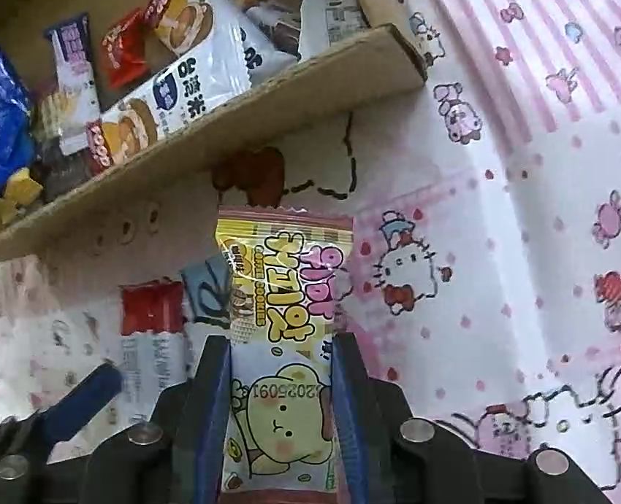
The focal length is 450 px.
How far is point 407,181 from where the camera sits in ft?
0.556

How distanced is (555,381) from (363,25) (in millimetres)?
136

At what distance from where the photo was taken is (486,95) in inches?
5.99

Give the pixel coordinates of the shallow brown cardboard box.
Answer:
[182, 158]

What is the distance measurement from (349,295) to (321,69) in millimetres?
101

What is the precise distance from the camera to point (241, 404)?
117 mm

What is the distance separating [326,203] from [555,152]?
93 mm

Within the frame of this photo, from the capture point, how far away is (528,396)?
0.138m

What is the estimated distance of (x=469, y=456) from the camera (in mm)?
72

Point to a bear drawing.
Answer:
(287, 430)

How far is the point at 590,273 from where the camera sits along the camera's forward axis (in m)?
0.132

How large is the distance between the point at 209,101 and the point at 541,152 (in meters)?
0.119

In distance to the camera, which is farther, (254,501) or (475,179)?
(475,179)

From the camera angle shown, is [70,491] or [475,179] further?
[475,179]

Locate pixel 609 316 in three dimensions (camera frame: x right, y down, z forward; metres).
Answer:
(0.103, 0.023, 0.129)

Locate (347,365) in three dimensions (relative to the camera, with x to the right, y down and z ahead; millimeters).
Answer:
(9, 27, 104)

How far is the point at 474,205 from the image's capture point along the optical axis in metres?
0.155

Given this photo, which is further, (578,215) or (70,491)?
(578,215)

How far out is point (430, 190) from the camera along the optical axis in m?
0.164
